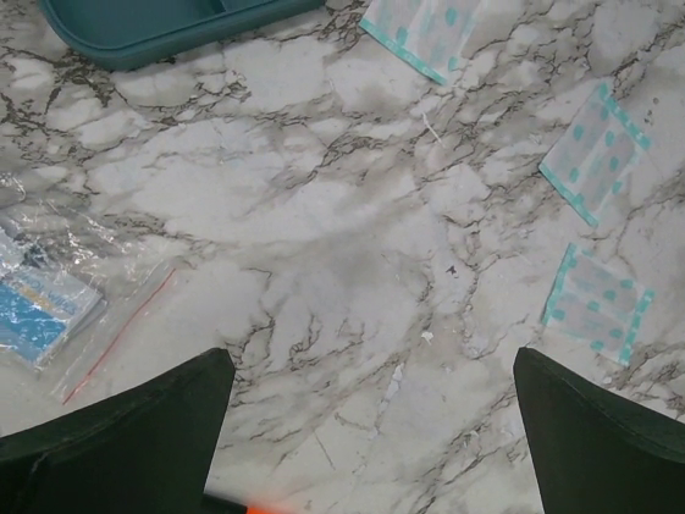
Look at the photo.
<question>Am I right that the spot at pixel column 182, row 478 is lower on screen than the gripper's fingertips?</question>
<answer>yes</answer>
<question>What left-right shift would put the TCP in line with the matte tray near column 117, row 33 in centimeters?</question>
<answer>13.8 left</answer>
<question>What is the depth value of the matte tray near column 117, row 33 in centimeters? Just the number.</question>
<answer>24.8</answer>
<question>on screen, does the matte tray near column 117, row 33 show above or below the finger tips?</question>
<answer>above</answer>
